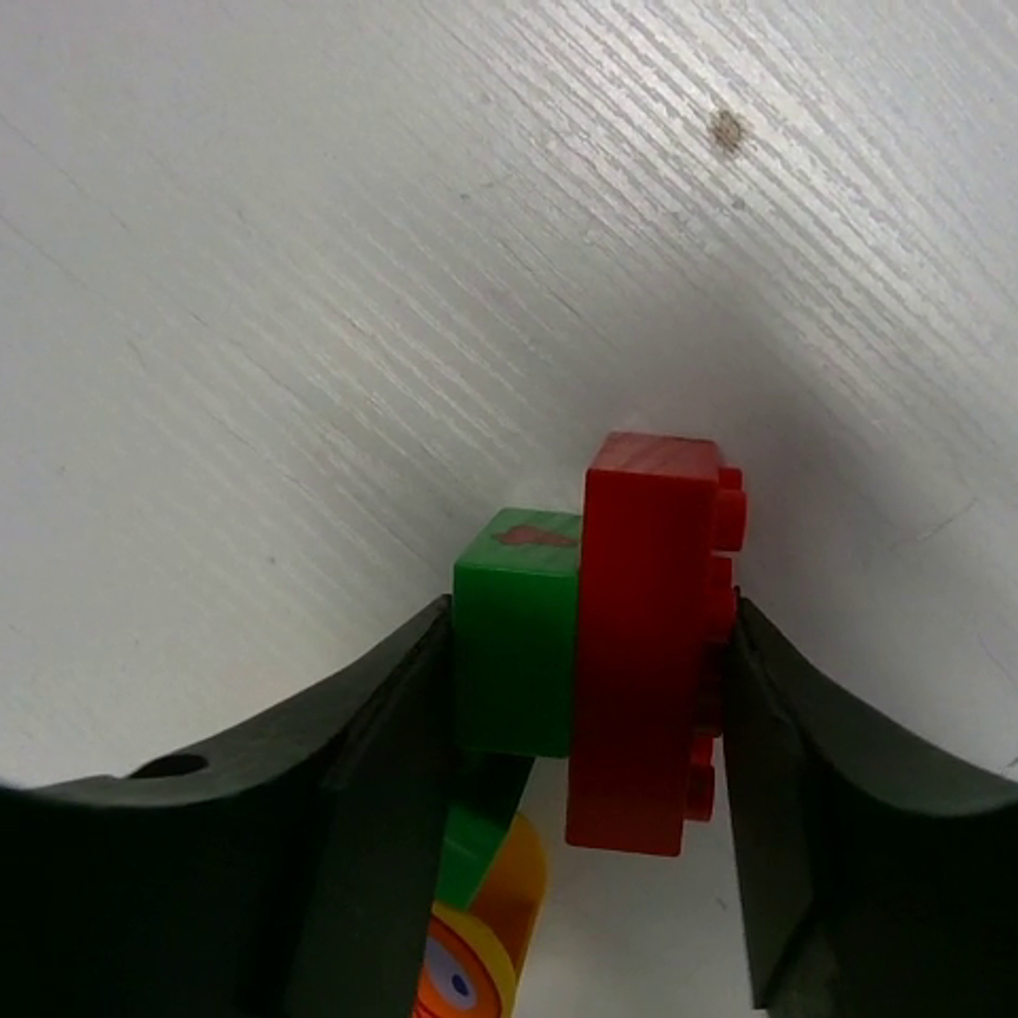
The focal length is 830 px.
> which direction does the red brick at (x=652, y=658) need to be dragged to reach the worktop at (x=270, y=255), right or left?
left
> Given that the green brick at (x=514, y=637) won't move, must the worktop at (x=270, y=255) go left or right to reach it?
right
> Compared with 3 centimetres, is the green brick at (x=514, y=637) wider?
Nope.
